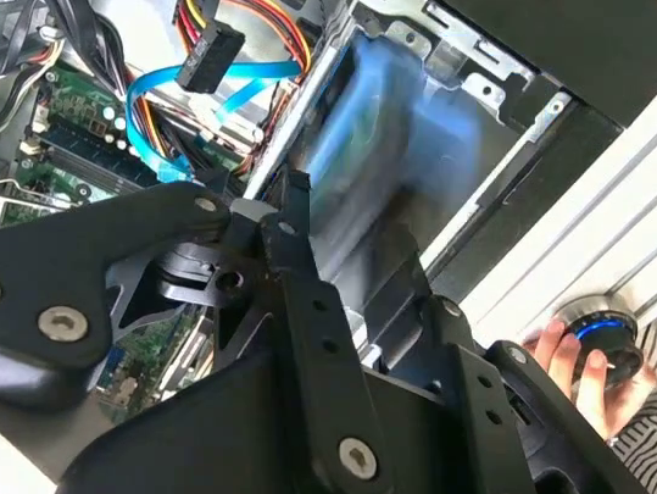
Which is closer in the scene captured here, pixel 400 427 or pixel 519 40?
pixel 400 427

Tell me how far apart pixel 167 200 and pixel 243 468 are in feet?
0.196

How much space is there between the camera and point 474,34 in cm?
16.4

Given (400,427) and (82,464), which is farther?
(400,427)

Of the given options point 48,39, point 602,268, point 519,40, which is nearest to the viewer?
point 519,40

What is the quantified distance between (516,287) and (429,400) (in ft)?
1.217

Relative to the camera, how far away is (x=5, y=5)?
0.234 meters

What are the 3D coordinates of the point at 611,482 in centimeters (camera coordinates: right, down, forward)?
(5.1, 4.2, 8.8)

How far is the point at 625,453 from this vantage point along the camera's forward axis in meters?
0.676

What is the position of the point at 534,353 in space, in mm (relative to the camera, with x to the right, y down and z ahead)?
(197, 102, 470)

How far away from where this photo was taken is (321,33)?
288 mm

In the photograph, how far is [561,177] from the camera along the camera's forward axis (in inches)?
7.34

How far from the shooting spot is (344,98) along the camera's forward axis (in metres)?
0.190

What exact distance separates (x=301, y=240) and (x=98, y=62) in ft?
0.673

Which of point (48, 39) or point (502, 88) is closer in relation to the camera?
point (502, 88)

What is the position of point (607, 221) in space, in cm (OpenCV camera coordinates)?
(22.6, -2.1, 39.8)

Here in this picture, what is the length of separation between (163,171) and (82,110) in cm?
20.1

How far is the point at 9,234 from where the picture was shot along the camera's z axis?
0.238 feet

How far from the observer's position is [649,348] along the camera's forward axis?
2.290 feet

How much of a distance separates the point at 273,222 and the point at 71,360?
0.065 meters

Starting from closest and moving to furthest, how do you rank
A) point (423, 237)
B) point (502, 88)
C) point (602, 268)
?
1. point (502, 88)
2. point (423, 237)
3. point (602, 268)

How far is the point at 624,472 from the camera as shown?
93 millimetres

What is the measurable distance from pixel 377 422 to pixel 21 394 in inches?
1.89
